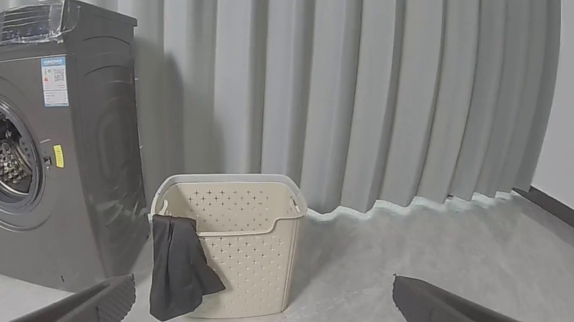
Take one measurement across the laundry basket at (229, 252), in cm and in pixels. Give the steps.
Actual size: about 42.1 cm
Edge pixels: (229, 174), (229, 317)
Size in pixels = 317 - 174 = 143 px
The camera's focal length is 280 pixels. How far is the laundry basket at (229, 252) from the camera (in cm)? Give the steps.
Depth = focal length * actual size / size in pixels = 280 * 42.1 / 143 = 82.4 cm
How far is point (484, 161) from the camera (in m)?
1.262
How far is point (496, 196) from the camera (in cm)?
138.8
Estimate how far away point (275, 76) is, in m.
1.094
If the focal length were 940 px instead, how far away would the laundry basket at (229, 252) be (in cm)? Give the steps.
Depth = focal length * actual size / size in pixels = 940 * 42.1 / 143 = 276.7 cm
